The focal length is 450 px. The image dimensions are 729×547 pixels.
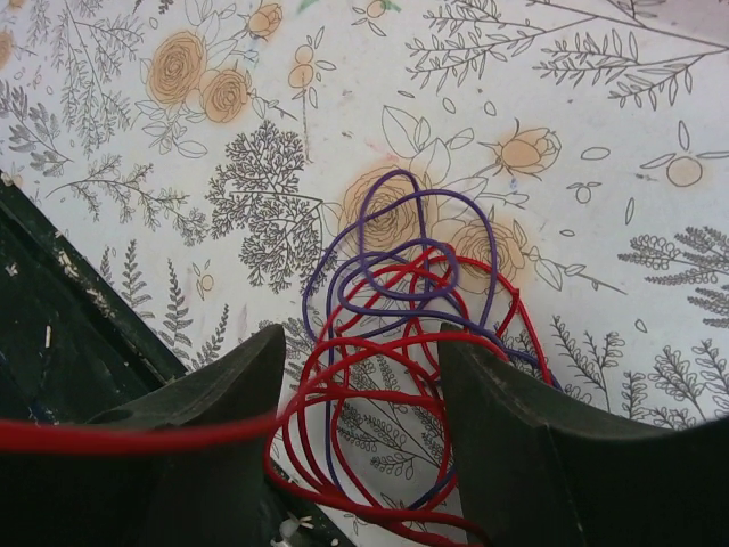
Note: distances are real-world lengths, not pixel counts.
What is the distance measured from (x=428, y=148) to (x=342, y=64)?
0.188 ft

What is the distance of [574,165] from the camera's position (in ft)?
0.483

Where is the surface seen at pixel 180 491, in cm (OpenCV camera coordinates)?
(-2.8, 3.2, 6.7)

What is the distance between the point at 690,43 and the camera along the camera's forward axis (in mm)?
137

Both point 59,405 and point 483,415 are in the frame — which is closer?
point 483,415

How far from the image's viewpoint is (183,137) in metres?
0.222

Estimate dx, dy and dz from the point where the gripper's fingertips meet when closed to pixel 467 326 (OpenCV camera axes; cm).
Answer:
(3.7, -0.3, 0.6)

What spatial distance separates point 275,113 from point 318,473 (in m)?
0.153

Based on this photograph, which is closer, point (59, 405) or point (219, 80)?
point (219, 80)

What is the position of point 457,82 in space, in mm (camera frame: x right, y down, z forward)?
(35, -73, 167)

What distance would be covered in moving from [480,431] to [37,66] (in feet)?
1.125

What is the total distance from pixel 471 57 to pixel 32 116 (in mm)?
274

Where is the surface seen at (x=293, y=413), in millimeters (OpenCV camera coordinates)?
(-29, 54, 179)

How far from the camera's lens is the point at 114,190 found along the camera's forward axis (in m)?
0.239

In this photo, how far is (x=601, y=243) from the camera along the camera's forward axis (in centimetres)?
14.2

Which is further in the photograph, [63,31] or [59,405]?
[63,31]

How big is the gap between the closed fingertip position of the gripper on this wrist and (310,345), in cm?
3.8

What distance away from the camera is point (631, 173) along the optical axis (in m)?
0.140

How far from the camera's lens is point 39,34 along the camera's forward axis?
0.285 metres

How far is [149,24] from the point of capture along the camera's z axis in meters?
0.242

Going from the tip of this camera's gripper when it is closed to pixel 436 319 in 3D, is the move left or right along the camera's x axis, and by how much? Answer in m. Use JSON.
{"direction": "right", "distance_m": 0.027}

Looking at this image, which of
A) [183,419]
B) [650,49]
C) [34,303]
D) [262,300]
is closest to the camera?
[183,419]

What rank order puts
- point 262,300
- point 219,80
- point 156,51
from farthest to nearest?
1. point 156,51
2. point 219,80
3. point 262,300

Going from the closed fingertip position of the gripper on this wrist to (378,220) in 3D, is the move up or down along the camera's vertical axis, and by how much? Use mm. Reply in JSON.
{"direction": "up", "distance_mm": 42}

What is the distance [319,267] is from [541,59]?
0.111m

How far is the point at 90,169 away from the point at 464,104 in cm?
20.9

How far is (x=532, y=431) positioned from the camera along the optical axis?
66 mm
